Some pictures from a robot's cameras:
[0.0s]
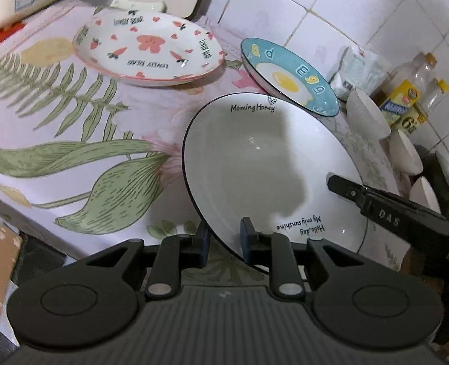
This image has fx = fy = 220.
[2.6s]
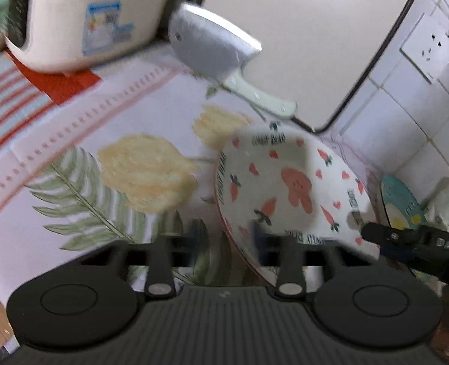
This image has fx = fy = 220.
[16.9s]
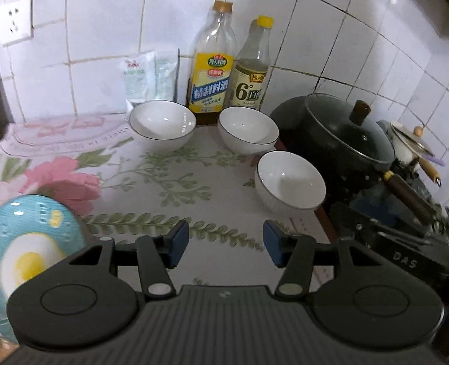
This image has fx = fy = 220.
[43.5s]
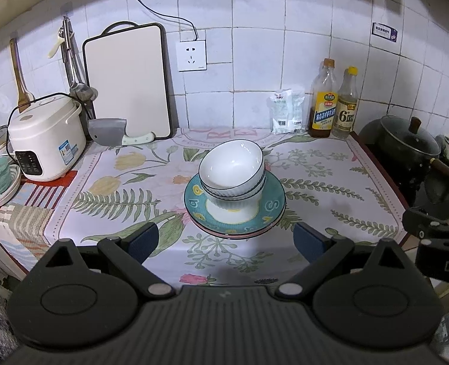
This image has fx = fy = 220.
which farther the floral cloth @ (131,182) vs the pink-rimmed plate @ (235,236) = the floral cloth
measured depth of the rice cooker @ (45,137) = 453 mm
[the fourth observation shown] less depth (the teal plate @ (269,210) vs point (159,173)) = the teal plate @ (269,210)
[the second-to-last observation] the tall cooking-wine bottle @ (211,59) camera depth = 358 mm
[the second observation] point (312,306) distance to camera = 54 mm
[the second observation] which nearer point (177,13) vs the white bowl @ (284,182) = the white bowl @ (284,182)
